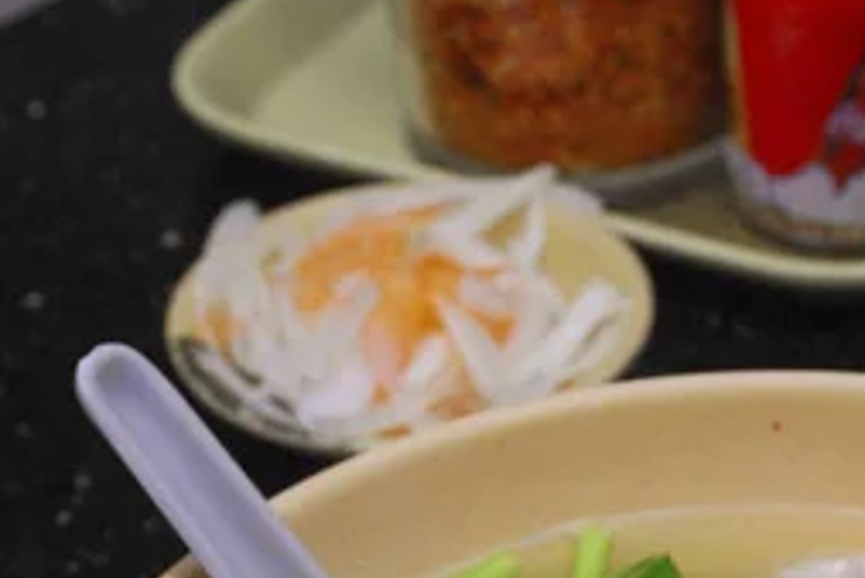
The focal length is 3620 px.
the small white dish maximum length ... 9.4 centimetres
